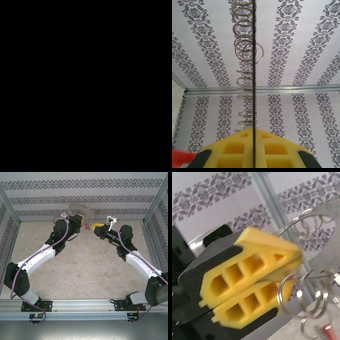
Question: Estimate the camera's range to the spot at pixel (237, 237). Measure in centimetres.
Answer: approximately 15.6 centimeters

Question: Estimate the camera's range to the spot at pixel (252, 307). Measure in centimetres.
Answer: approximately 15.0 centimeters

Question: Estimate the camera's range to the spot at pixel (287, 273). Measure in centimetres.
Answer: approximately 15.0 centimeters

Question: Estimate the camera's range to the spot at pixel (236, 275). Measure in centimetres.
Answer: approximately 14.7 centimeters

Question: Estimate the camera's range to the spot at pixel (205, 207). Measure in centimetres.
Answer: approximately 76.4 centimeters

Question: Estimate the camera's range to the spot at pixel (258, 297). Measure in centimetres.
Answer: approximately 14.9 centimeters

Question: camera to the spot at pixel (236, 274) distance pls
Measure in centimetres.
Answer: approximately 14.7 centimeters

Question: Could you work out the distance between the spot at pixel (237, 237) and the spot at pixel (258, 297)? Measure in centimetres.
Answer: approximately 3.8 centimeters

